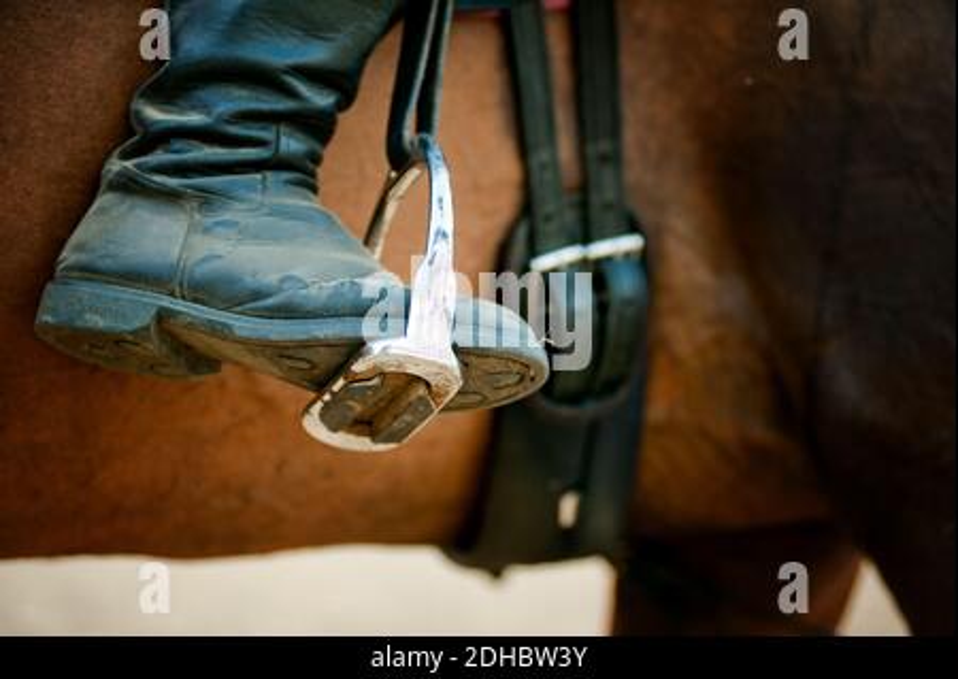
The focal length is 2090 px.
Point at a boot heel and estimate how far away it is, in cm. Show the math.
Pixel: (116, 330)
Edges: (41, 301), (218, 371)
Size in the image = √((218 − 41)² + (371 − 301)²) = 190 px
Actual size ≈ 10.3 cm
Depth = focal length × actual size / size in the image = 2090 × 10.3 / 190 = 113.3 cm
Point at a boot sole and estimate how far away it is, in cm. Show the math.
Pixel: (258, 341)
Edges: (37, 320), (548, 371)
Size in the image = √((548 − 37)² + (371 − 320)²) = 514 px
Actual size ≈ 27.3 cm
Depth = focal length × actual size / size in the image = 2090 × 27.3 / 514 = 111.0 cm
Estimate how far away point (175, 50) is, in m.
1.170
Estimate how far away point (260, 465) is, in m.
1.328
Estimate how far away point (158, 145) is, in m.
1.169
